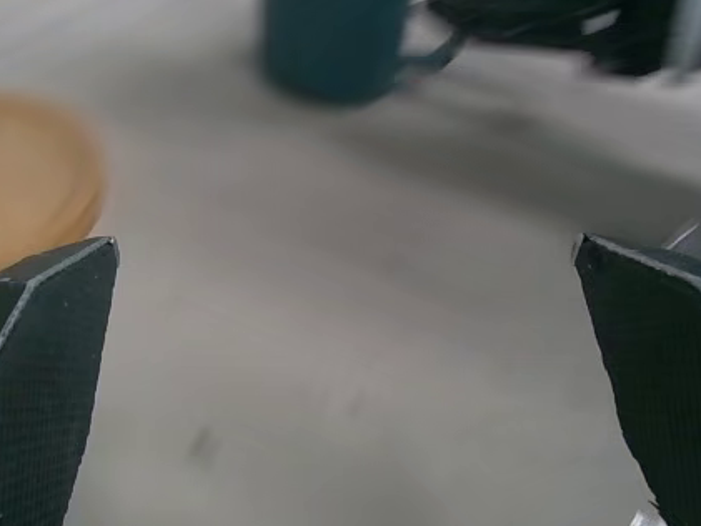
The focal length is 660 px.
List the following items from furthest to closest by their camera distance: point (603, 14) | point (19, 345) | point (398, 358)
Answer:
point (603, 14)
point (398, 358)
point (19, 345)

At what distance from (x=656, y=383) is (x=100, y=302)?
0.235 ft

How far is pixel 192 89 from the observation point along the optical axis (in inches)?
12.27

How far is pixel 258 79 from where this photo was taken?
32.6 centimetres

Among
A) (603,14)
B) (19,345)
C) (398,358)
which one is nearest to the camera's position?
(19,345)

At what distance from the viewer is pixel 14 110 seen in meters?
0.260

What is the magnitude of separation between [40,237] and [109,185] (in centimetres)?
4.5

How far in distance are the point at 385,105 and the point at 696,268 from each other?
0.253m

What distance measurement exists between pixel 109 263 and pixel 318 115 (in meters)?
0.225

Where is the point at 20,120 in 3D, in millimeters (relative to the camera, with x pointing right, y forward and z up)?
(-136, 256, 59)

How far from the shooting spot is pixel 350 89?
12.23 inches

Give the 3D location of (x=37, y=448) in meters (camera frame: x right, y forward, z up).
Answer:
(-0.033, 0.069, -0.020)

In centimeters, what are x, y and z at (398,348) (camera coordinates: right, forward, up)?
(1.4, 20.7, -2.6)

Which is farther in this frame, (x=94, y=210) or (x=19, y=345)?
(x=94, y=210)

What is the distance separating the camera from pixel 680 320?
0.078 metres

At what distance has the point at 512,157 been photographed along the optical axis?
0.974 feet

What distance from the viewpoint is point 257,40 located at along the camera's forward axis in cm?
35.6

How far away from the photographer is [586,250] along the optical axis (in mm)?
100

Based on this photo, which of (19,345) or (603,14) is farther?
(603,14)

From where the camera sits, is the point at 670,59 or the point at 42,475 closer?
the point at 42,475

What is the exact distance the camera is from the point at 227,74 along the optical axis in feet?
1.072

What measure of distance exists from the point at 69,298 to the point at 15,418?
0.018 m
